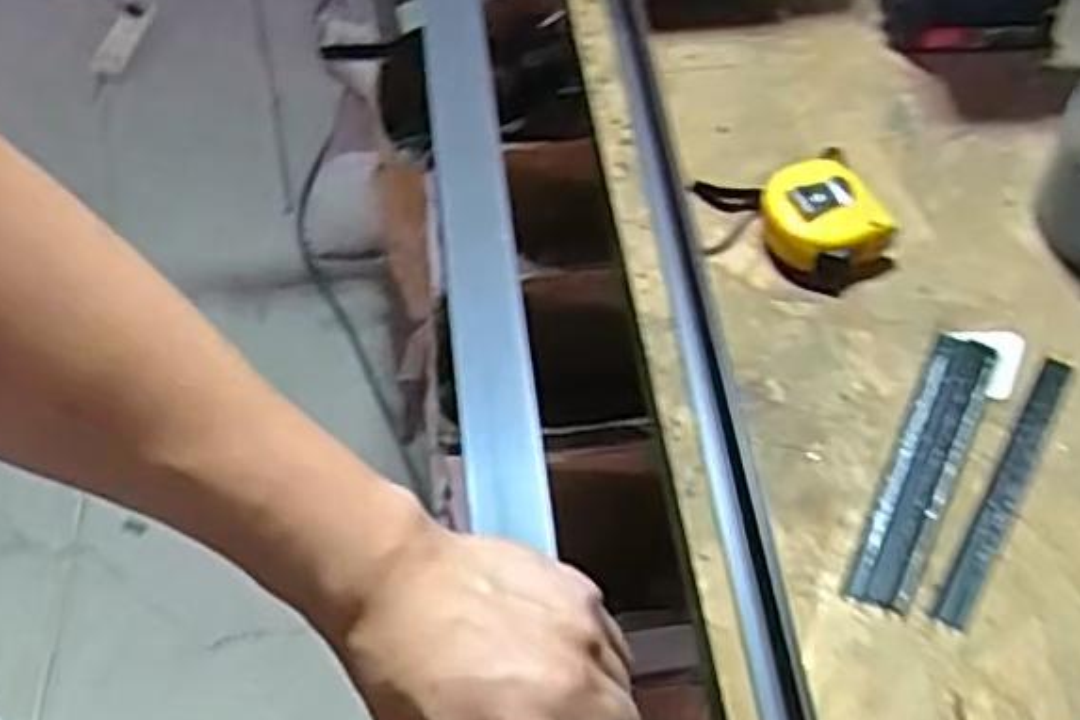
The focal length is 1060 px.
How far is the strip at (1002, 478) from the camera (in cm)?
53.7
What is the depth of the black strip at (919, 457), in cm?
54.0
